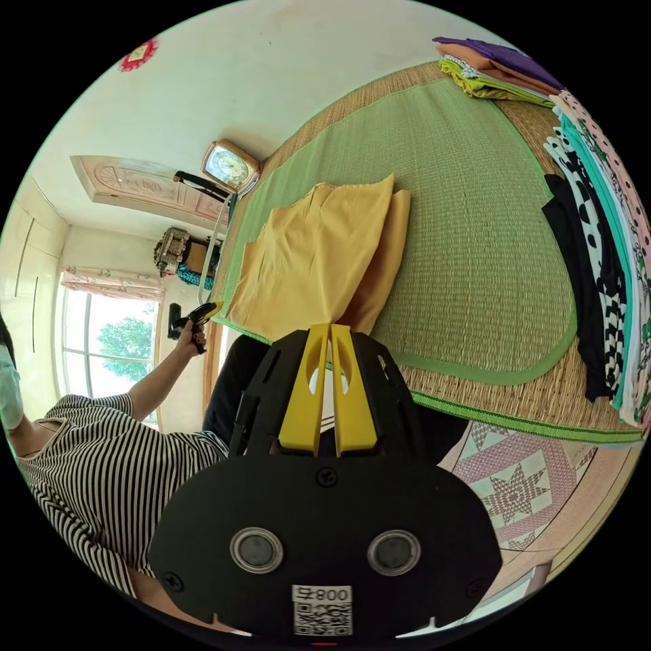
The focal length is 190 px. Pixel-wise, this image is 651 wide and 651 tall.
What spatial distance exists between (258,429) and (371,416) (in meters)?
0.043

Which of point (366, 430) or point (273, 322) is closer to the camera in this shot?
point (366, 430)

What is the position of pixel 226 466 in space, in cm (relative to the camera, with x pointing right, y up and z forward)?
(-3.1, -4.2, 4.5)

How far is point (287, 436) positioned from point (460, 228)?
0.950 feet

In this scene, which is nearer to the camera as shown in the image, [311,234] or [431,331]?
[431,331]

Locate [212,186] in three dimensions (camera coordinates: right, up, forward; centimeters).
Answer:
(-90.5, 113.0, 107.7)

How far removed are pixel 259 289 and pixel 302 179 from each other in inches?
15.33

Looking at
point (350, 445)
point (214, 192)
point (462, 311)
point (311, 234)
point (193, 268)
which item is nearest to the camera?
point (350, 445)

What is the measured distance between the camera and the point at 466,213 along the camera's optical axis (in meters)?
0.187

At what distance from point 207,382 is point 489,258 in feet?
12.804

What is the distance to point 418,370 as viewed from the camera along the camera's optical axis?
8.61 inches

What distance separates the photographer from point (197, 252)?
216.5 cm

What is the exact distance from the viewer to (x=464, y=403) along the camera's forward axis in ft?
0.564

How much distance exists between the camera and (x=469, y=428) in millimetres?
554

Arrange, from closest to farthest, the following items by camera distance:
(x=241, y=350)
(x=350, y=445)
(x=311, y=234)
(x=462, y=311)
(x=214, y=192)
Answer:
(x=350, y=445)
(x=462, y=311)
(x=311, y=234)
(x=241, y=350)
(x=214, y=192)

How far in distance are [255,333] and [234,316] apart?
0.206 meters

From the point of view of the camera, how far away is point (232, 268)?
0.855 meters

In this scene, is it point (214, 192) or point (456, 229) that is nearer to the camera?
point (456, 229)

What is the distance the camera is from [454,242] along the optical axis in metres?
0.200

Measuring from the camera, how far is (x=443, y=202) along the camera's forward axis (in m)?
0.210

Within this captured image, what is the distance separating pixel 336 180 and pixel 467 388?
50.4cm

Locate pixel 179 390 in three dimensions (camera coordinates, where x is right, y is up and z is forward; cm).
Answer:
(-265.9, -106.5, 270.6)

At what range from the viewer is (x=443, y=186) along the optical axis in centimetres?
20.9
